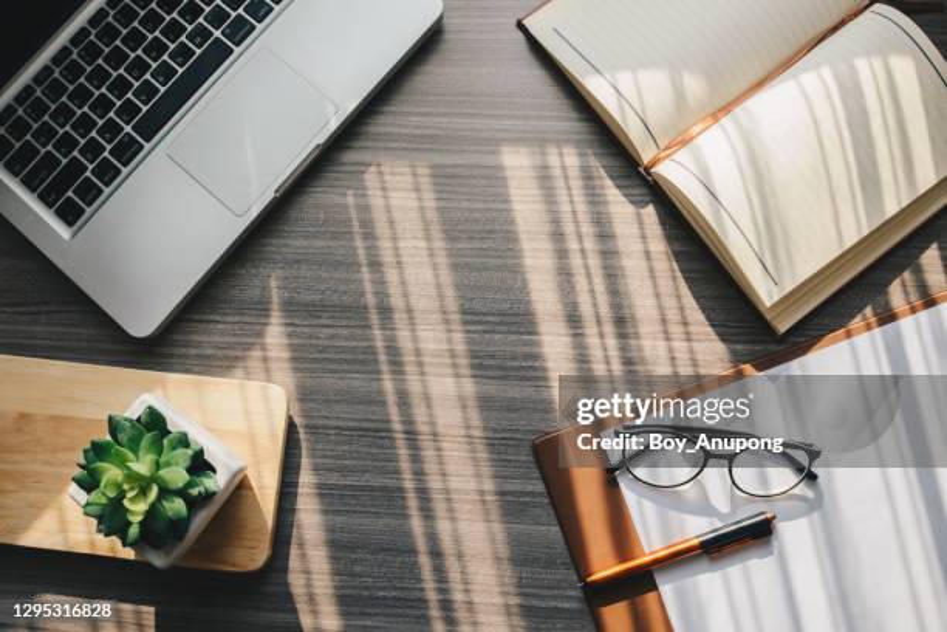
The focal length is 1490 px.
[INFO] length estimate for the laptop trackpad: 10.5cm.
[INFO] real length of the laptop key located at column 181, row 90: 9.0cm.
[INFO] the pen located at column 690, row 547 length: 13.6cm.
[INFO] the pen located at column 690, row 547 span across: 1.1cm.
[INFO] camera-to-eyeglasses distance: 101.9cm.
